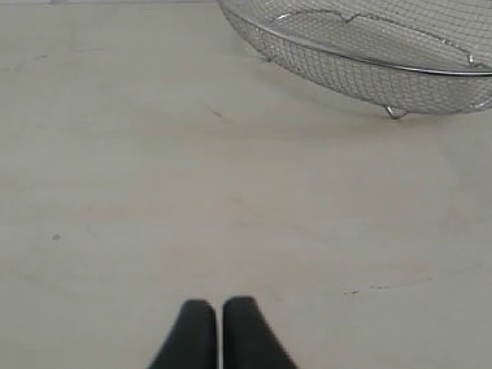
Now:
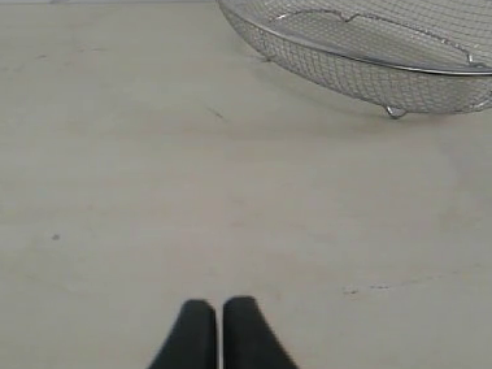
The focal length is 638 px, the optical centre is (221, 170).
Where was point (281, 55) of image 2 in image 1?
[281, 55]
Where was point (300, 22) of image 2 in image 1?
[300, 23]
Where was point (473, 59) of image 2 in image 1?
[473, 59]
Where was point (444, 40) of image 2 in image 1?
[445, 41]
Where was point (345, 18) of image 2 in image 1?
[346, 19]
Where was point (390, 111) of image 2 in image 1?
[390, 111]
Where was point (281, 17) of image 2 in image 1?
[281, 17]
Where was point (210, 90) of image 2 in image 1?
[211, 90]
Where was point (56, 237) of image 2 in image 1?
[55, 237]
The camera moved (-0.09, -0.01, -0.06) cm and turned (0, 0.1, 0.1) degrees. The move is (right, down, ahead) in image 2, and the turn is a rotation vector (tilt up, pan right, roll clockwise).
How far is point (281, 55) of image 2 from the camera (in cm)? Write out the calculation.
Same point in image 1: (281, 55)
Lens distortion: small
Without the rotation = (281, 55) rotated by (0, -0.1, -0.1) degrees = (280, 55)
Shift in x = 280 − 281 = -1 px, too small to triangulate
Estimated depth ≈ 49.7 cm
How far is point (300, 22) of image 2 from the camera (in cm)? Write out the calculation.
Same point in image 1: (300, 23)
Lens distortion: small
Without the rotation = (300, 23) rotated by (0, -0.1, -0.1) degrees = (299, 23)
Shift in x = 299 − 300 = -1 px, too small to triangulate
Estimated depth ≈ 62.7 cm
